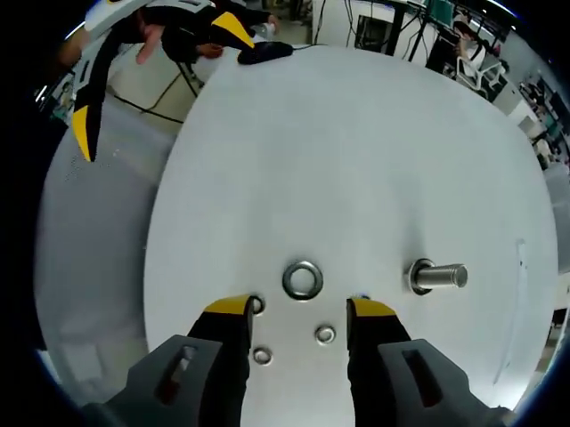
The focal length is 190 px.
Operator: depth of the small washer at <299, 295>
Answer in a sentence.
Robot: From the lens, the small washer at <299, 295> is about 0.153 m away.
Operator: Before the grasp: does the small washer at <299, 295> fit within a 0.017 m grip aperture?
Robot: No
